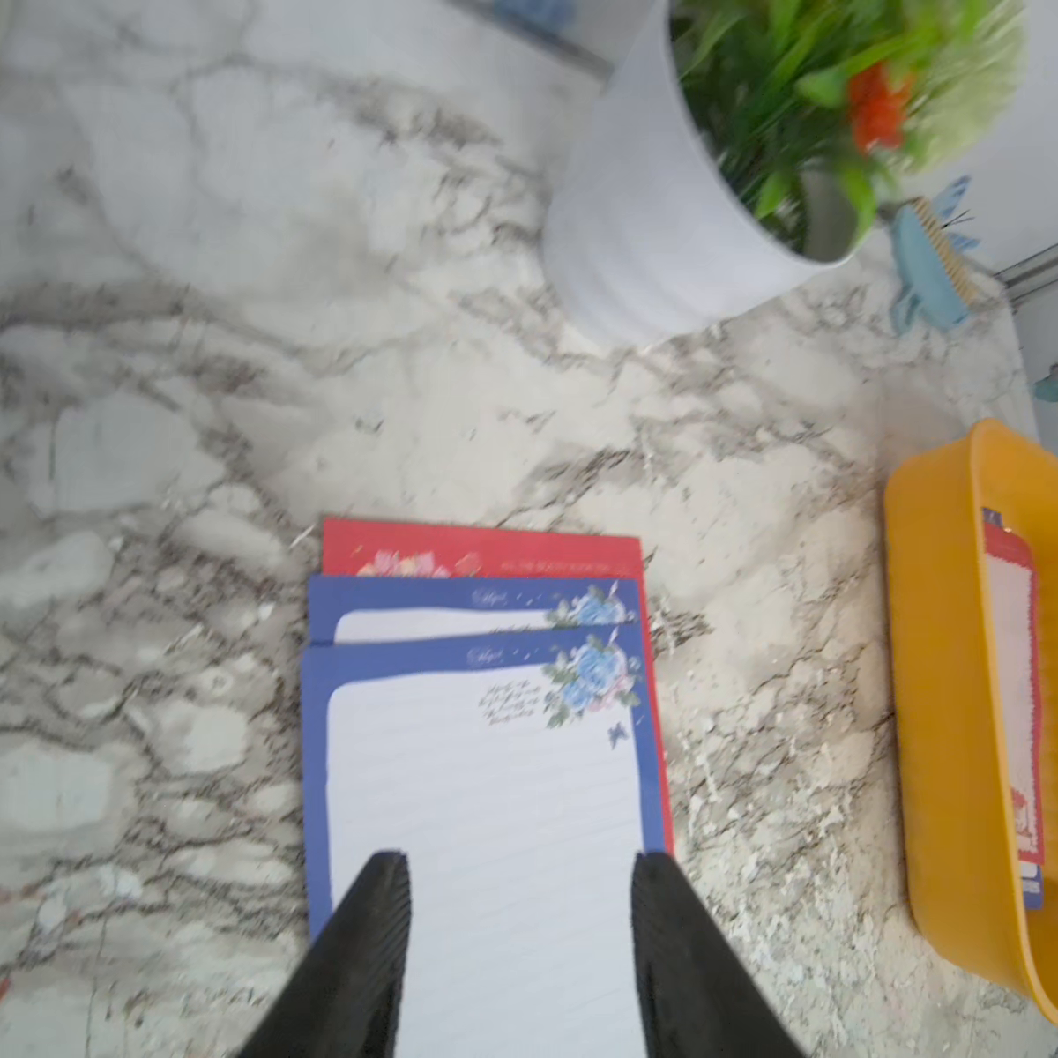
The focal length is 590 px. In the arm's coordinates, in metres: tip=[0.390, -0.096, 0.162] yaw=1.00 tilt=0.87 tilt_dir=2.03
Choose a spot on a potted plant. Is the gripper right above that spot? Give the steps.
Potted plant: pixel (769, 112)
Going straight down, the gripper lands at: (313, 778)
Error right in the image ≈ 0.107 m
Error up in the image ≈ 0.209 m
Image right, in the arm's axes = (cos(yaw), sin(yaw)) = (cos(1.00), sin(1.00)) = (0.540, 0.841)
Image up, in the arm's axes = (-sin(yaw), cos(yaw)) = (-0.841, 0.540)
Move = error right * image right + error up * image up = 0.107 * (0.540, 0.841) + 0.209 * (-0.841, 0.540) = (-0.118, 0.203) m
New position = tip + move = (0.390, -0.096) + (-0.118, 0.203) = (0.272, 0.107) m
Distance to move = sqrt((-0.118)^2 + 0.203^2) = 0.235 m
Lined up (within 0.02 m)? 0.235 >= 0.02, so no
